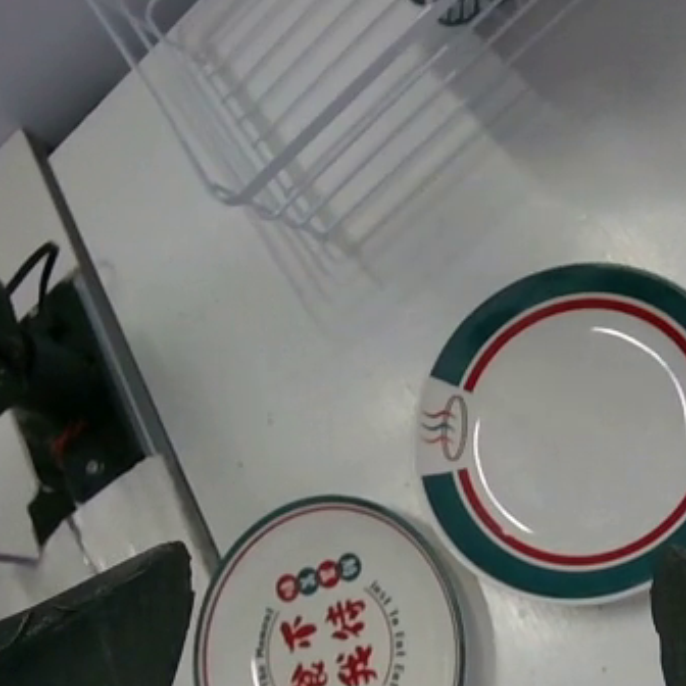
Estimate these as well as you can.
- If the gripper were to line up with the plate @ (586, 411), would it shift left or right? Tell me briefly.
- To center on the plate @ (586, 411), the arm must translate right.
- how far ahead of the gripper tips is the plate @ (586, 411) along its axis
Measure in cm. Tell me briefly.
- Looking down the gripper's axis, the fingertips are behind the plate @ (586, 411) by 24.9 centimeters.
